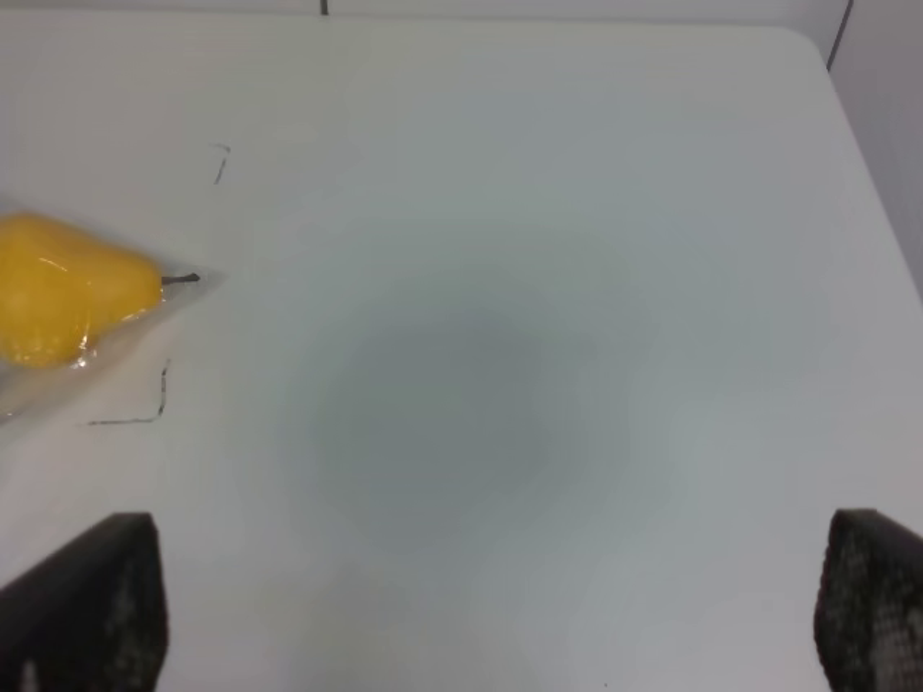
Robot, how far are your fingertips from the pear near (65,303)? The gap is 37.1 cm.
